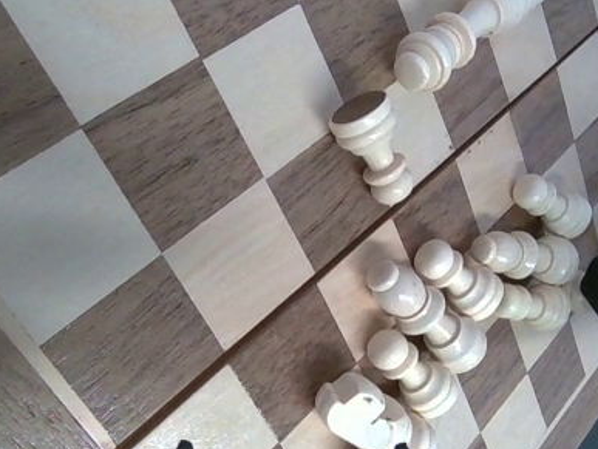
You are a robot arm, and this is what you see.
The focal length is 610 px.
Prompt: Not the pixel distance, the real one: how far is the surface at [96, 344] from the surface at [583, 219]?
Response: around 16.5 cm

Prompt: Camera distance of the surface at [96, 344]?
Response: around 12.0 cm

Prompt: Is the surface at [323, 437] at a shallower depth than the surface at [583, 219]?
Response: yes

Prompt: The surface at [309, 238] and the surface at [139, 347]: distance?
Response: around 5.0 cm

Prompt: Where along the depth axis is the surface at [139, 347], counting from the camera?
Response: around 12.6 cm

Prompt: How far off is the surface at [309, 238] from whoever took this picture?
Response: around 15.1 cm

